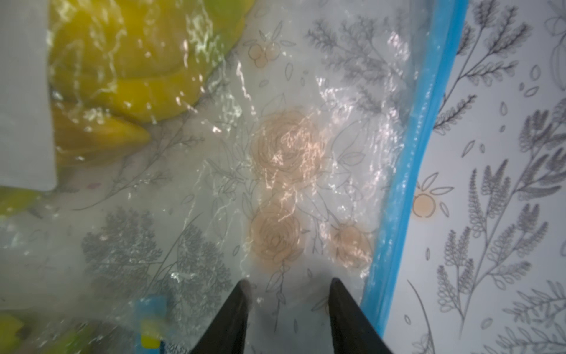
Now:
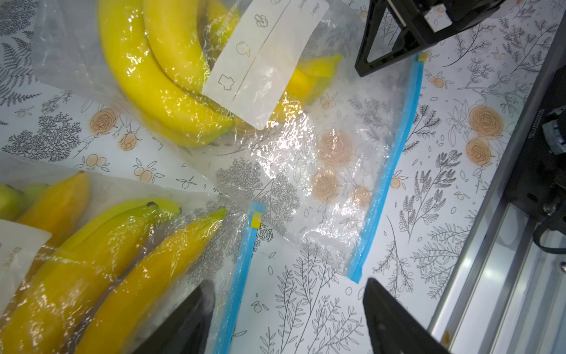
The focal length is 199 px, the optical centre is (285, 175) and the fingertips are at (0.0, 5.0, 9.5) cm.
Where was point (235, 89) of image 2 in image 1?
out of view
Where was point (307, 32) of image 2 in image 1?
out of view
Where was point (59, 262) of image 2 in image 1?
out of view
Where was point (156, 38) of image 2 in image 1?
out of view
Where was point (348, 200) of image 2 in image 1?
[325, 258]
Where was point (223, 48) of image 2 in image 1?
out of view
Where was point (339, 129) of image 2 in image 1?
[293, 107]
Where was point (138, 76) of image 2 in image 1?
out of view
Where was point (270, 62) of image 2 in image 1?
out of view
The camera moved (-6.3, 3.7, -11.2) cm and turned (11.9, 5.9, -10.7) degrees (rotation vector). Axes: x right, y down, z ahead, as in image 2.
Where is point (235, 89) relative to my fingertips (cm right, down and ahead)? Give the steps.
Match in image 1: out of view, so can't triangulate
Depth by eye ≈ 15.6 cm
Right of the camera ≈ -4.0 cm
Down from the camera ≈ -6.3 cm
Offset = (right, down, depth) - fingertips = (-4.0, -6.3, 15.6) - (0.0, 5.0, 9.5) = (-4.0, -11.3, 6.1) cm
If I closed now, would that point be between the fingertips? no
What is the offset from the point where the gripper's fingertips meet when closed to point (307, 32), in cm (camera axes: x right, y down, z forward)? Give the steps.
Match in image 1: out of view, so can't triangulate
Depth by eye ≈ 17.1 cm
Right of the camera ≈ 1.8 cm
Down from the camera ≈ -11.5 cm
Offset = (right, down, depth) - fingertips = (1.8, -11.5, 17.1) - (0.0, 5.0, 9.5) = (1.8, -16.5, 7.6) cm
If I closed now, would that point be between the fingertips? no
